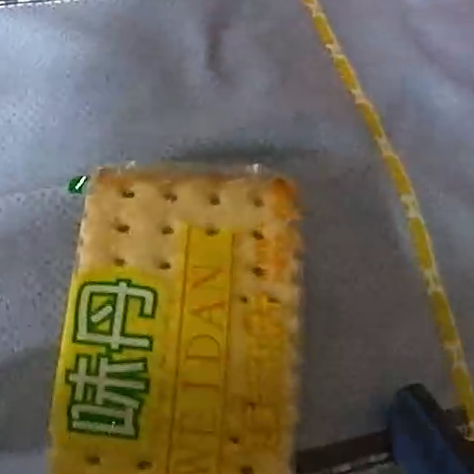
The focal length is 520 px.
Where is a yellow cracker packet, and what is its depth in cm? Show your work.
Location: (180, 385)
Edge pixels: (57, 366), (298, 386)
Size in the image = sqrt((298 - 57)**2 + (386 - 366)**2) = 242 px
Actual size ~ 5.3 cm
Distance = focal length * actual size / size in the image = 520 * 5.3 / 242 = 11.4 cm
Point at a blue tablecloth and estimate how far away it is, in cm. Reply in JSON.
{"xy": [96, 71], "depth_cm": 15.9}
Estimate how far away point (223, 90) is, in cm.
15.7
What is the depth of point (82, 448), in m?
0.10
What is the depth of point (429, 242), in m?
0.14
